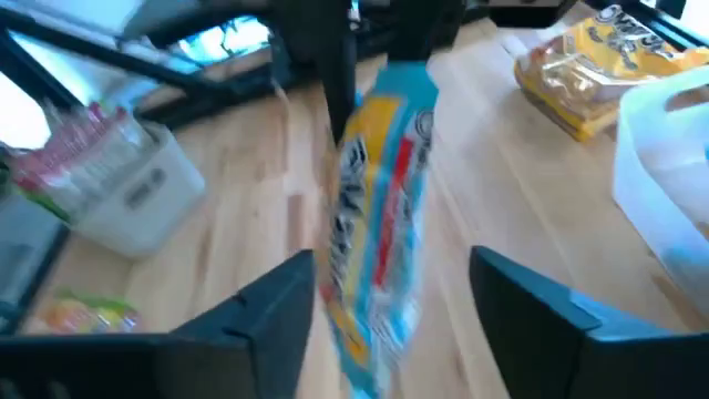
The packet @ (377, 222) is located 3 cm from the end effector's fingertips.
